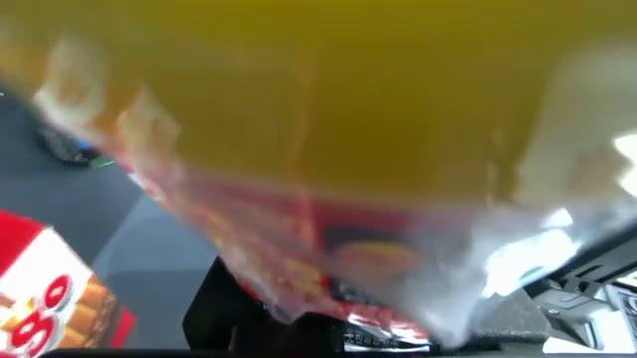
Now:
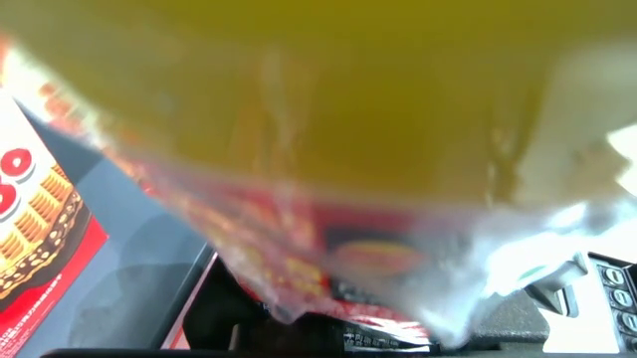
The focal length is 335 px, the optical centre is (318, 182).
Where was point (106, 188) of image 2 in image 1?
[129, 258]
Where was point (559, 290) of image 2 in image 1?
[586, 324]
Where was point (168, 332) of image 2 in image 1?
out of view
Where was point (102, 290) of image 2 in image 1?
out of view
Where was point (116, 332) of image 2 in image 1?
out of view
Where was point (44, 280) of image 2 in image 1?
out of view
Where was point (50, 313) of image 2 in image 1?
out of view
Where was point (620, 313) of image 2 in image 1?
out of view
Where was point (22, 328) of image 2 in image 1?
out of view
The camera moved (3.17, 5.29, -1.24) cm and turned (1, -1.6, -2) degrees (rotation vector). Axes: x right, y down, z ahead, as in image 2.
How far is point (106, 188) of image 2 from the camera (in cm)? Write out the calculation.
In image 1: (129, 258)
Lens distortion: small
Without the rotation = (129, 258) rotated by (-1, 1.6, 2) degrees = (138, 257)
Shift in y = 257 - 188 = 69 px
Pixels from centre = 257 - 182 = 75 px
Depth = (focal length * move down - pixels from centre * move ahead) / shift = (335 * 5.29 - 75 * (-1.24)) / 69 = (1772.15 - (-93)) / 69 = 1865.15 / 69 = 27.0 cm
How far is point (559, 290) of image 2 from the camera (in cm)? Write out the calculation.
In image 1: (586, 324)
Lens distortion: small
Without the rotation = (586, 324) rotated by (-1, 1.6, 2) degrees = (598, 344)
Shift in y = 344 - 290 = 54 px
Pixels from centre = 344 - 182 = 162 px
Depth = (focal length * move down - pixels from centre * move ahead) / shift = (335 * 5.29 - 162 * (-1.24)) / 54 = (1772.15 - (-200.88)) / 54 = 1973.03 / 54 = 36.5 cm
